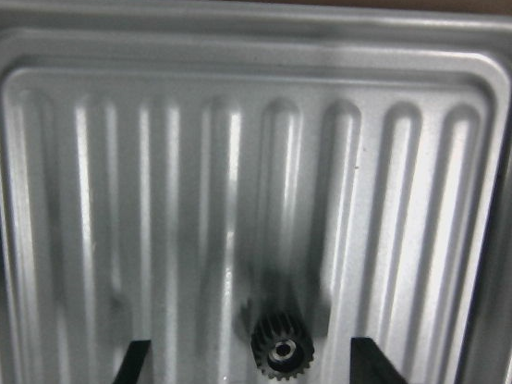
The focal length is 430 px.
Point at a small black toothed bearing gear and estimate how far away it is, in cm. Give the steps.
Pixel: (283, 348)
Endpoints: (271, 315), (292, 376)
Apparent size = sqrt((292 - 271)^2 + (376 - 315)^2) = 65 px
Physical size: about 2.2 cm
Distance from the camera = focal length * physical size / apparent size = 430 * 2.2 / 65 = 14.6 cm
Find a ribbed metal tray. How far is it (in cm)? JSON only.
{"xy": [157, 170], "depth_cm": 14.5}
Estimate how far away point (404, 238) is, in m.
0.155
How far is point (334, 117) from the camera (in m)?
0.143
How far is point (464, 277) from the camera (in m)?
0.160
